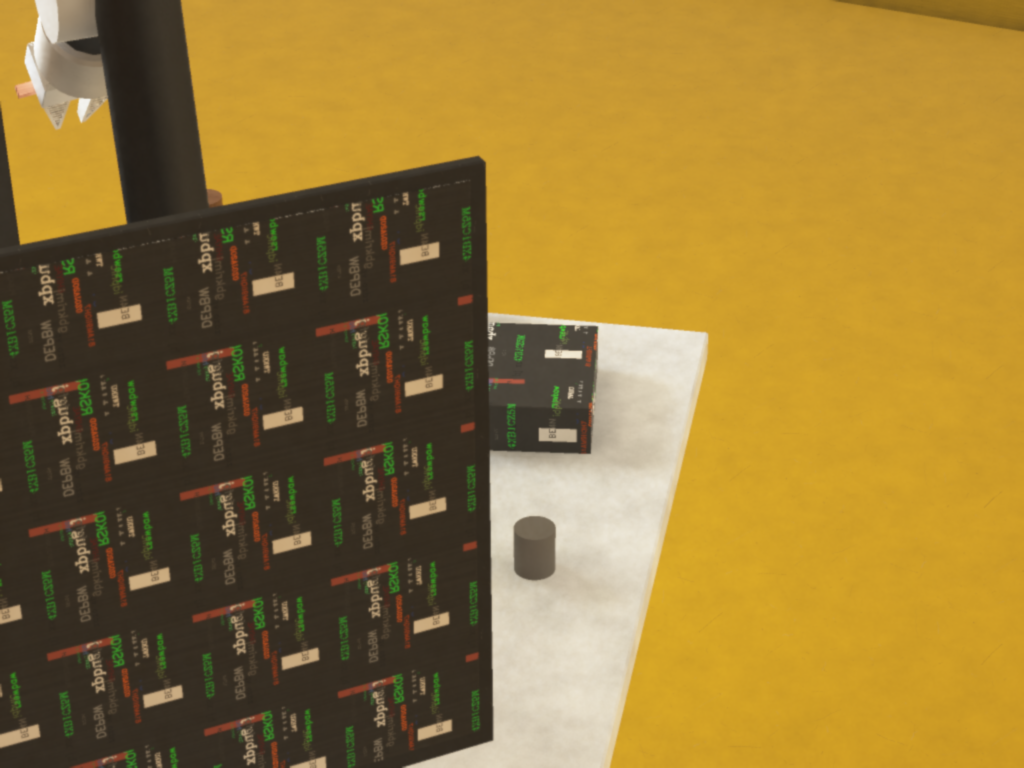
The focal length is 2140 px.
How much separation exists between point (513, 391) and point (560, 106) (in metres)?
2.33

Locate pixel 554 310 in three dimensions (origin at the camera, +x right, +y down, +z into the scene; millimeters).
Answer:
(67, -117, 3398)

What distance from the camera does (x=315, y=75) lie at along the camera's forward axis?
4222mm

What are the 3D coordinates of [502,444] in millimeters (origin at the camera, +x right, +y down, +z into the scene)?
(-8, 51, 1814)

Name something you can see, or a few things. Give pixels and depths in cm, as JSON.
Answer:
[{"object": "cylinder", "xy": [534, 548], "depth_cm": 164.4}]

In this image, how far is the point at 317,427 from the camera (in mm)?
1124

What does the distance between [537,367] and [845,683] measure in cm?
91.9

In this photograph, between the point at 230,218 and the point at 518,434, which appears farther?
the point at 518,434

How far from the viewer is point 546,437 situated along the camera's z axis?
1.81 meters

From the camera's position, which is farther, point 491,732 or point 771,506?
point 771,506

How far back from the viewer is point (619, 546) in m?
1.70

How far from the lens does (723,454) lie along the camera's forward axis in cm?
303.4

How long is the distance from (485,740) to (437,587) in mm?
125

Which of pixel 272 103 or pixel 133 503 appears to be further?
pixel 272 103

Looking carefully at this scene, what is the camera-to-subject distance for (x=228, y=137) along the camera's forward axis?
13.032 feet

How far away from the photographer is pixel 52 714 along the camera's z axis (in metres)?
1.14

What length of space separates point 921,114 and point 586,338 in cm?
231.3

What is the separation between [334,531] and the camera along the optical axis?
1.16m
